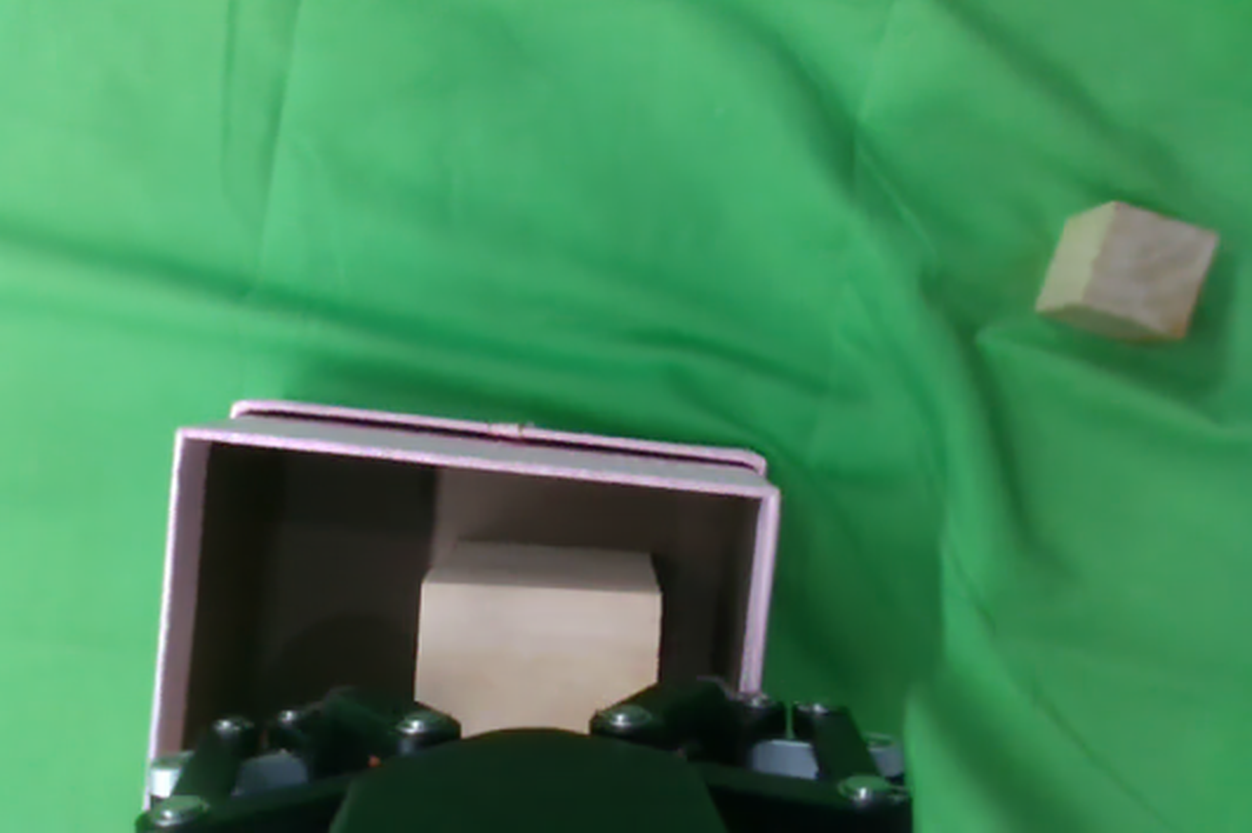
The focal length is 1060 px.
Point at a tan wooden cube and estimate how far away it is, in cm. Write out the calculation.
Pixel: (1130, 264)
Edge pixels: (1107, 334), (1146, 213)
Apparent span = √((1146 − 1107)² + (334 − 213)²) = 127 px
Real span ≈ 3.5 cm
Depth = focal length × real span / apparent span = 1060 × 3.5 / 127 = 29.2 cm
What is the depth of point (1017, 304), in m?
0.322
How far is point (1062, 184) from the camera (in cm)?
32.1
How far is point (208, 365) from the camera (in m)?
0.334
